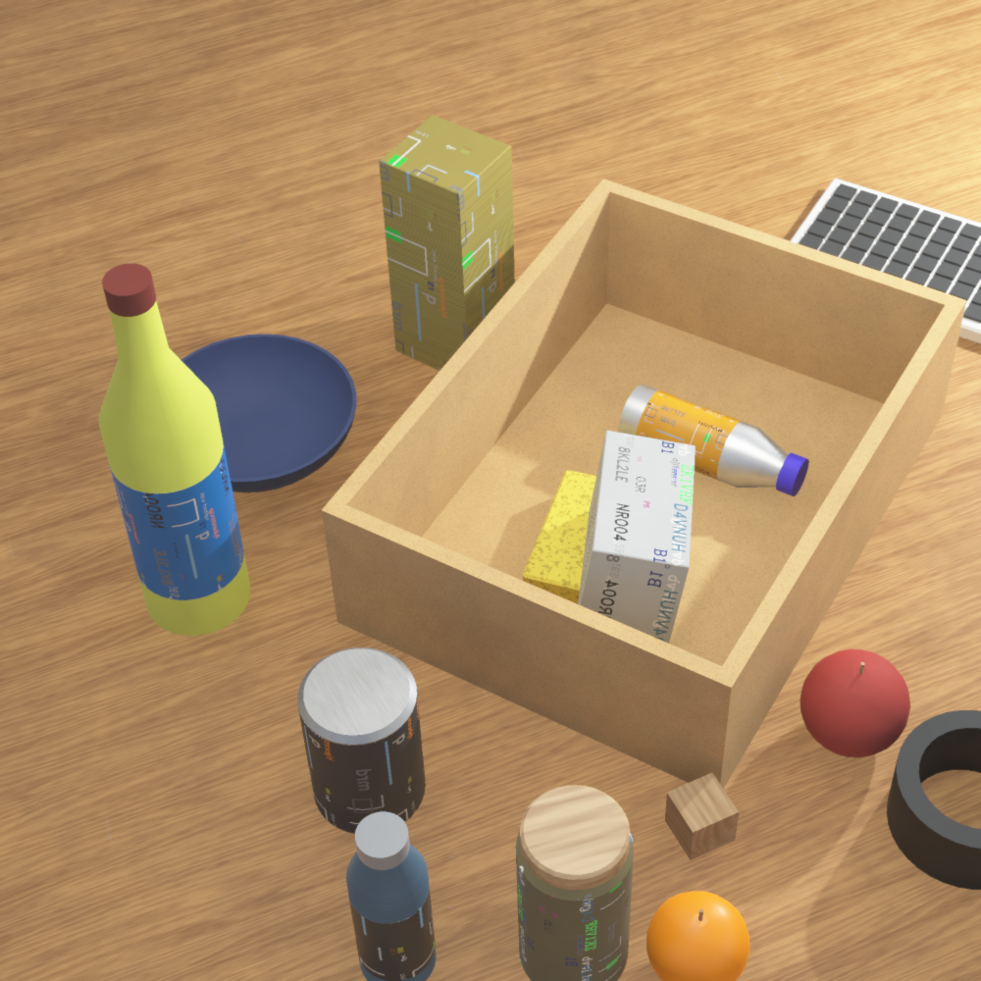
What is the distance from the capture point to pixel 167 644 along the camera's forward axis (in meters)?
1.321

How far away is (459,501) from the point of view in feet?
4.595

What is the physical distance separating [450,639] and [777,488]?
0.923 feet

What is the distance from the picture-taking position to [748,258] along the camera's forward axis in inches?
56.32

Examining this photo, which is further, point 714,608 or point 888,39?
point 888,39

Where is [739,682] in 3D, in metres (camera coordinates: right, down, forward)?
(0.153, 0.118, 1.148)

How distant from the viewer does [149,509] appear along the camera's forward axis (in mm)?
1227

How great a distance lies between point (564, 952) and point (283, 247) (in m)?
0.747

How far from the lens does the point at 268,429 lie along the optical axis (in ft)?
4.778

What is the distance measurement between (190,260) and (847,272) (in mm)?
566

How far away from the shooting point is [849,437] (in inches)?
56.49

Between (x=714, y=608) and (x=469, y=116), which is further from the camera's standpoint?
(x=469, y=116)

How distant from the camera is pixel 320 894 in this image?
1.182 metres

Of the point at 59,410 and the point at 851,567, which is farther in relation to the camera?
the point at 59,410

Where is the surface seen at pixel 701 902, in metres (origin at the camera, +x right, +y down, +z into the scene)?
(0.126, 0.245, 1.108)

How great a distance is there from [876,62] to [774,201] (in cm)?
23.6

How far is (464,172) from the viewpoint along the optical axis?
1363 mm

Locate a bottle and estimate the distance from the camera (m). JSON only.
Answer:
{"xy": [390, 903], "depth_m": 1.060}
